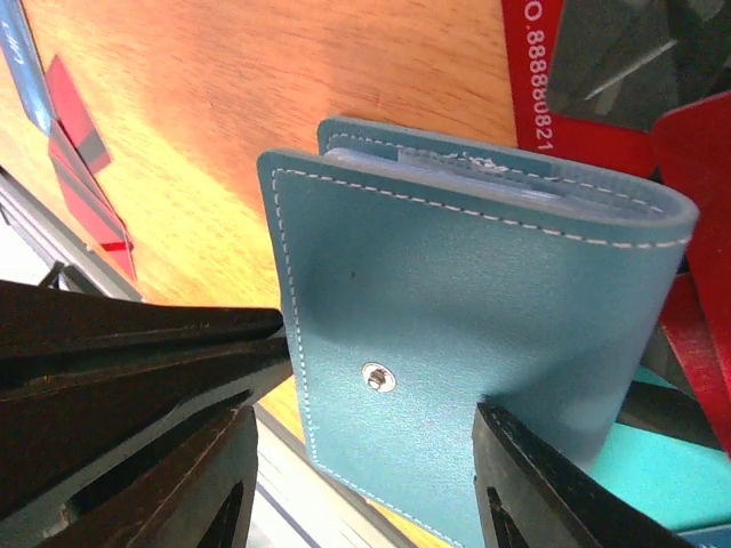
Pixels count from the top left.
Question: Which way must the reddish card @ column 74, row 119 move, left or right in the image, to line up with the gripper? Format: JSON
Answer: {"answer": "right"}

Question: Which way does the red card @ column 691, row 137 need to move relative to the camera to reach the reddish card @ column 74, row 119, farther or closer? Format: JSON
Answer: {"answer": "farther"}

Question: Is a rightward move of the red card @ column 691, row 137 required to bring it in line with the stationary gripper? Format: JSON
Answer: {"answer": false}

